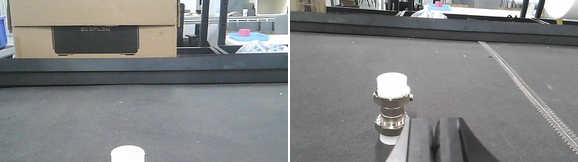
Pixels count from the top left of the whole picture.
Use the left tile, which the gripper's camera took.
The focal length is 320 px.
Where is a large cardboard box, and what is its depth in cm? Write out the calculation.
Location: (93, 4)
Edge pixels: (12, 18), (177, 18)
Apparent size = 177 - 12 = 165 px
True size ≈ 44.8 cm
Distance = focal length × true size / apparent size = 320 × 44.8 / 165 = 86.9 cm
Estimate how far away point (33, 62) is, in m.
0.89
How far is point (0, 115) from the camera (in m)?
0.69
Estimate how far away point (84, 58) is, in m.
0.90
